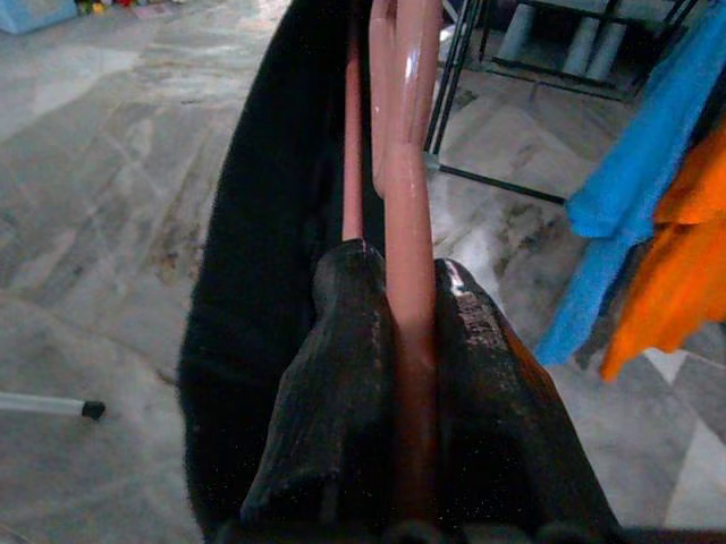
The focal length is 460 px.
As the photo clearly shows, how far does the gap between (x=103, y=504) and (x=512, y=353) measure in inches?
32.29

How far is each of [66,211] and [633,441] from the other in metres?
1.265

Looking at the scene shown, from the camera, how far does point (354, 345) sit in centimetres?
6.2

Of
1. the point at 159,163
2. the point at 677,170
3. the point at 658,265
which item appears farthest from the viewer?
the point at 159,163

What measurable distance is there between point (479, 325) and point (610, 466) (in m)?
0.871

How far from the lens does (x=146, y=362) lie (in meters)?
0.840

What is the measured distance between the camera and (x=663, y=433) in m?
0.816

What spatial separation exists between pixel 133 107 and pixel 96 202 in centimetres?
43.4

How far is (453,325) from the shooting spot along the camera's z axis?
0.068m

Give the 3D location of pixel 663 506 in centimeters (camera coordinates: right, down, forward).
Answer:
(47.6, 37.9, 73.7)

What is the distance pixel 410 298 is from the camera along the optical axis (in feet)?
0.239

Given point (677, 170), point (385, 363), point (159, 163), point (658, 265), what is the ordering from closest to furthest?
point (385, 363)
point (677, 170)
point (658, 265)
point (159, 163)

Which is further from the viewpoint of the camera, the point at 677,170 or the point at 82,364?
the point at 82,364

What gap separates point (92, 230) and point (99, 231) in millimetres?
16

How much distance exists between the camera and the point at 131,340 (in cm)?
86.5

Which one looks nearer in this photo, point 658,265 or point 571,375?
point 658,265

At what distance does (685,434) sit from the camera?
818 millimetres

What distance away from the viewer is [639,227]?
0.571 m

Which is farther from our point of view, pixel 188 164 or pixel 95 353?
pixel 188 164

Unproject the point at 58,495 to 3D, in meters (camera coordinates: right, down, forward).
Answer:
(-0.459, 0.341, 0.693)

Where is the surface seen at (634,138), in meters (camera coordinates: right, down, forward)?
(0.322, -0.154, 0.548)

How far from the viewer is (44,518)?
26.48 inches

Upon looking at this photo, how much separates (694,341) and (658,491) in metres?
0.352
